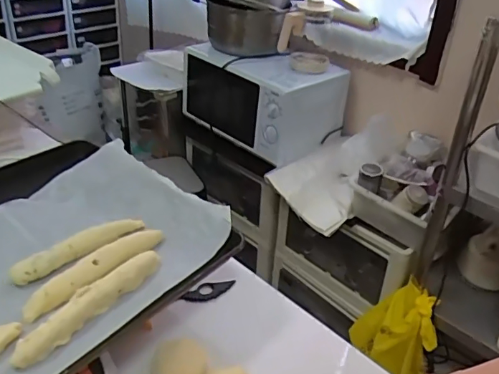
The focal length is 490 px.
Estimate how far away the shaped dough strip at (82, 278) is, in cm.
62.0
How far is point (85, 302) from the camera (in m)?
0.560
